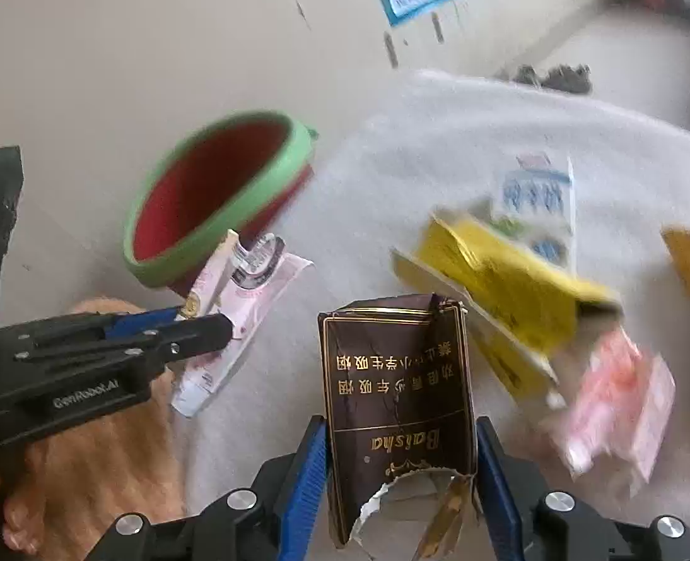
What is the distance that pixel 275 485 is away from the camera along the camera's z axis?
3.32 inches

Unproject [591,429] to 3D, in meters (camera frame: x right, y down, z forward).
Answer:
(0.109, 0.064, 0.137)

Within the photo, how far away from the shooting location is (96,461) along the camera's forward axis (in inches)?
7.05

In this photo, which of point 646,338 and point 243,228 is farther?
point 243,228

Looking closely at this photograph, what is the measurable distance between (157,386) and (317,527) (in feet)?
0.498

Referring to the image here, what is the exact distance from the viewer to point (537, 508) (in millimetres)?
65

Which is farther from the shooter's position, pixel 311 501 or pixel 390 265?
pixel 390 265

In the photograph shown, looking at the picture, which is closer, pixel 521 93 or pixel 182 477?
pixel 182 477

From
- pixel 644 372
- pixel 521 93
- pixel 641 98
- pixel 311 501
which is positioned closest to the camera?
pixel 311 501

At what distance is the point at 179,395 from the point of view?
178mm

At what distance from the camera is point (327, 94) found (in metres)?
0.699

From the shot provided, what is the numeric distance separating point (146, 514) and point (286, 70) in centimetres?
66.6

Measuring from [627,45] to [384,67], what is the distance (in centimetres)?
126.7

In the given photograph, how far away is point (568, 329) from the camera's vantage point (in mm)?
134

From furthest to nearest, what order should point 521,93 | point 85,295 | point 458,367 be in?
point 85,295 → point 521,93 → point 458,367

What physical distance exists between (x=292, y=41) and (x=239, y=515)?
0.707 meters

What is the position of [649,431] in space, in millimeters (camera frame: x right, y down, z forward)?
(139, 66, 127)

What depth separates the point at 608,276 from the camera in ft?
0.671

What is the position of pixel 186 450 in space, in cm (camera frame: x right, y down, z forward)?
(-11.8, 11.6, 24.3)

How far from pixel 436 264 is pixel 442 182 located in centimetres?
12.8

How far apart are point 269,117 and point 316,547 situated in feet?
1.402

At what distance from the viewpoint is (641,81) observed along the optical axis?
94.7cm

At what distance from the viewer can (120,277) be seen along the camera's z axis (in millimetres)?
560
